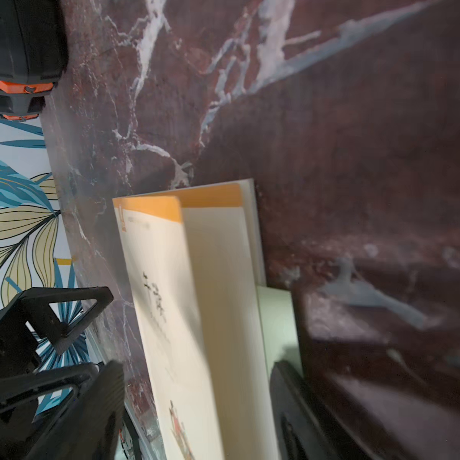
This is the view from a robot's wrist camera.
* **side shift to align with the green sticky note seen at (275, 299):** 0.029m to the right
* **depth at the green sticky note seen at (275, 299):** 0.096m
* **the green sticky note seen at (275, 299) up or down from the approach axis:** up
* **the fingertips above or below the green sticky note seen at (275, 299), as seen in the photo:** below
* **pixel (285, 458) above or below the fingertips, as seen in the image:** below
